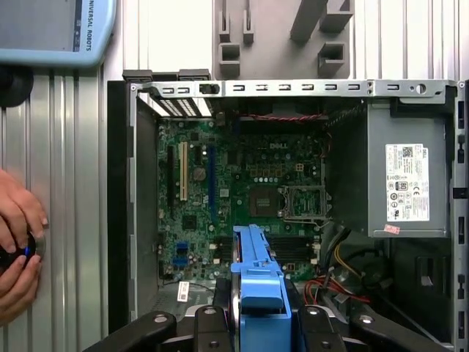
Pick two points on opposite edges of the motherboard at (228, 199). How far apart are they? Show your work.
Actual size ~ 24.6 cm
Edges: (158, 199), (326, 200)
Size in the image = sqrt((326 - 158)**2 + (200 - 199)**2) = 168 px
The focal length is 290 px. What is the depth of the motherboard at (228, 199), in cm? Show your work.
Distance = focal length * actual size / size in the image = 290 * 24.6 / 168 = 42.5 cm
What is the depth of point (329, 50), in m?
0.414
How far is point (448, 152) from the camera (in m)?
0.283
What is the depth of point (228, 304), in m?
0.120
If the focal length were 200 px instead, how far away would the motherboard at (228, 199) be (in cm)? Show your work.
Distance = focal length * actual size / size in the image = 200 * 24.6 / 168 = 29.3 cm
